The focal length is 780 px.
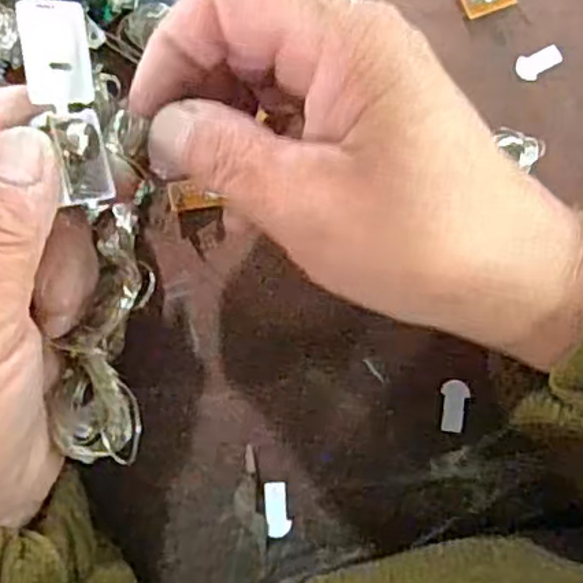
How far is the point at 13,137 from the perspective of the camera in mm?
196

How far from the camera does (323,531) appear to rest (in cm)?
27.2

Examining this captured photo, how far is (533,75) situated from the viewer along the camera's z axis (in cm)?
28.2

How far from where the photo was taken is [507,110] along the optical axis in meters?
0.281

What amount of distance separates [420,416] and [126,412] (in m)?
0.100

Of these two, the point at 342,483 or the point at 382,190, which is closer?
the point at 382,190

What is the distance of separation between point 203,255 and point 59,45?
0.096 m

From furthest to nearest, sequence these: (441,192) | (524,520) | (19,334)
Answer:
(524,520) → (19,334) → (441,192)

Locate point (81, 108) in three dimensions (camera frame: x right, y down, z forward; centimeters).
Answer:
(-5.8, -5.1, 21.4)

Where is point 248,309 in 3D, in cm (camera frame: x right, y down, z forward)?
(-1.5, 0.6, 27.9)

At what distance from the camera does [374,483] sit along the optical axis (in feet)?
0.898

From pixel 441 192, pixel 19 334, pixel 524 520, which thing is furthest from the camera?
pixel 524 520

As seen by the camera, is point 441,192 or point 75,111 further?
point 75,111

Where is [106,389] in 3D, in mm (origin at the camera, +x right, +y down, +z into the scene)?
(-57, 30, 246)

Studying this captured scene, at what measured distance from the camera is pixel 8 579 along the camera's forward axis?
20.9 cm

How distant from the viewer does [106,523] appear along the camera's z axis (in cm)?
27.2

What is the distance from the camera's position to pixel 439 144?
177 mm

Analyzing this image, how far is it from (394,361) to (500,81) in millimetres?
110

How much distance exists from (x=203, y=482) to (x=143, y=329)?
2.24 inches

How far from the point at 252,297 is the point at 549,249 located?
121 mm

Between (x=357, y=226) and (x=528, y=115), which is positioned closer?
(x=357, y=226)

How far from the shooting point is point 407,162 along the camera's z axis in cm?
17.6

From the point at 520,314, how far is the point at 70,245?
0.408 feet
